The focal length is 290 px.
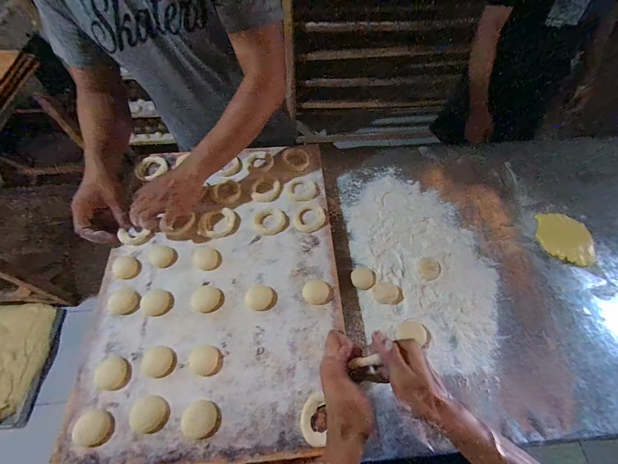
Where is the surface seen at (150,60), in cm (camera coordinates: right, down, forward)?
(-31.9, -34.4, 59.0)

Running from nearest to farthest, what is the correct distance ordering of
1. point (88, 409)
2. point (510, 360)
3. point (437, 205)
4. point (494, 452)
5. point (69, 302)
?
point (494, 452)
point (88, 409)
point (510, 360)
point (437, 205)
point (69, 302)

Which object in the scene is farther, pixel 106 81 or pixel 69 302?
pixel 69 302

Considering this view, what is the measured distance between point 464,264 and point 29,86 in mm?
1877

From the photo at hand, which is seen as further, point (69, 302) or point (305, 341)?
point (69, 302)

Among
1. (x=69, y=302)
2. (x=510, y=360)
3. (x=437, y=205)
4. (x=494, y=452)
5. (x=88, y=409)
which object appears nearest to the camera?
(x=494, y=452)

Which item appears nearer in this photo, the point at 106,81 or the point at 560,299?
the point at 560,299

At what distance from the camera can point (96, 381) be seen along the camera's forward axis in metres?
0.45

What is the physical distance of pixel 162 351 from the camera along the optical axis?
0.47m

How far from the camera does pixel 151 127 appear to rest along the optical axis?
77.2 centimetres

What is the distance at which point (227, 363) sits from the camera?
18.29 inches

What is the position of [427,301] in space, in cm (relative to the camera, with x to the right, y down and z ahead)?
(22.3, 13.2, 55.3)

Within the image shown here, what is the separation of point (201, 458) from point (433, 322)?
42.5 cm

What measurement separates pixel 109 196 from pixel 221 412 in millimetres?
443

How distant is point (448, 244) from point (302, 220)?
0.31 meters

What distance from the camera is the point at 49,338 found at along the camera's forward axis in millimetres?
1352

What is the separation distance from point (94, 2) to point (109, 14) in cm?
2.7

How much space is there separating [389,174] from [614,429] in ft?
1.92

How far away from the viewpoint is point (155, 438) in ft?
1.36

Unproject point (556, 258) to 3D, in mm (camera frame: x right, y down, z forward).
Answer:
(499, 53, 591)

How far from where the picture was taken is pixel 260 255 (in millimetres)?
559

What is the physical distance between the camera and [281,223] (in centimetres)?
59.7

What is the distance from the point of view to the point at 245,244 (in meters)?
0.57
